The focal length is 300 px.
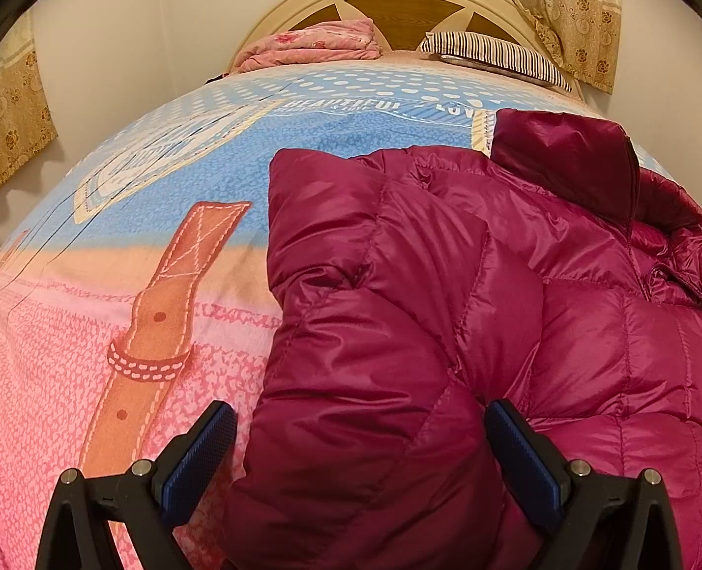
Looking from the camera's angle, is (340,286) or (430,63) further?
(430,63)

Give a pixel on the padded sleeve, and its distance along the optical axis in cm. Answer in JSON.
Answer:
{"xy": [365, 419], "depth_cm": 6.7}

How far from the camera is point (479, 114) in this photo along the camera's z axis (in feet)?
1.197

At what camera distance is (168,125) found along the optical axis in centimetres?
45.5

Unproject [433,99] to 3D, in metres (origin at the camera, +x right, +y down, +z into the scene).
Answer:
(0.130, -0.307, 0.413)

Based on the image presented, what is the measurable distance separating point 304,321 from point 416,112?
37.2cm

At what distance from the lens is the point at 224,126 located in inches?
13.81

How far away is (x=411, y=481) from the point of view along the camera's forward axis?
0.203ft

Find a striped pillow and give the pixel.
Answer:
(493,56)

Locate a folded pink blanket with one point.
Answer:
(310,45)

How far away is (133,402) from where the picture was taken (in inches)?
4.20

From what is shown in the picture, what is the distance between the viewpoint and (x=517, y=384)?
0.096 m

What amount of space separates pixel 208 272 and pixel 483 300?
14.0cm

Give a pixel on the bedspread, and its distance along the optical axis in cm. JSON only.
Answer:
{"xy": [108, 321], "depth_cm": 13.9}

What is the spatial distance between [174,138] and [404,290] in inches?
17.91

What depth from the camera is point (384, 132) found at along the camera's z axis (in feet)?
0.928

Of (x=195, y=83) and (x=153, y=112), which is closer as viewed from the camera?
(x=153, y=112)

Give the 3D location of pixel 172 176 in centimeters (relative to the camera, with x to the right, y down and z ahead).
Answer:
(-18.1, -11.5, 25.6)

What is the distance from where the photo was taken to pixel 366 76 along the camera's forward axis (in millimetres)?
579

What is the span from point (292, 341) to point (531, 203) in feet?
0.493

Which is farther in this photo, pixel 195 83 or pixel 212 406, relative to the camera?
pixel 195 83
